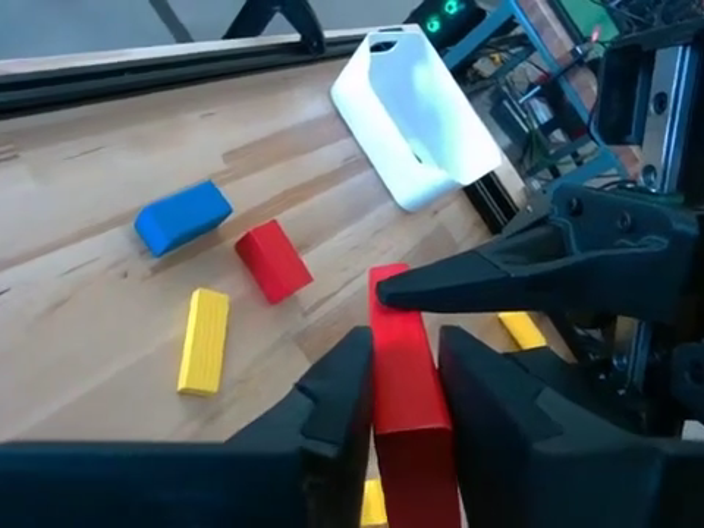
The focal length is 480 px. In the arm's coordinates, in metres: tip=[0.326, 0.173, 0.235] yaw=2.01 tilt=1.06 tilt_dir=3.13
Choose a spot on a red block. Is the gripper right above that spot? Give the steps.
Red block: at (407, 404)
Where the gripper would land: (403, 354)
Gap right in the image ≈ -0.007 m
Gap up in the image ≈ -0.014 m
Image right, in the arm's axes = (cos(yaw), sin(yaw)) = (cos(2.01), sin(2.01)) = (-0.425, 0.905)
Image up, in the arm's axes = (-sin(yaw), cos(yaw)) = (-0.905, -0.425)
Move = gap right · image right + gap up · image up = -0.007 · (-0.425, 0.905) + (-0.014) · (-0.905, -0.425) = (0.016, 0.000) m
Target = tip + move = (0.326, 0.173) + (0.016, 0.000) = (0.342, 0.173) m
Distance to move = √(0.016² + 0.000²) = 0.016 m
Lined up (within 0.02 m)? 0.016 < 0.02, so yes
